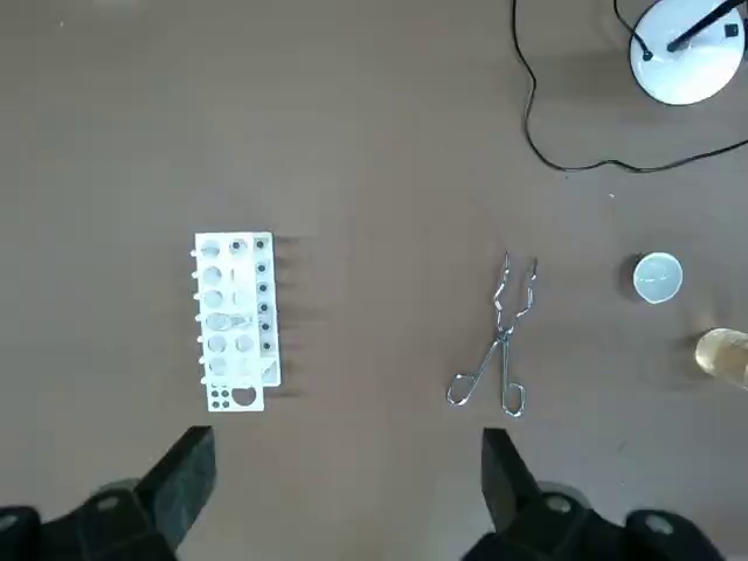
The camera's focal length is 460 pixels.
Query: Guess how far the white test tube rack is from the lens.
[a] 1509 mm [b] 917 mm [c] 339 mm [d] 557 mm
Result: [d] 557 mm
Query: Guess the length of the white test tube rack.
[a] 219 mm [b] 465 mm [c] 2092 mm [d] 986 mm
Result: [a] 219 mm
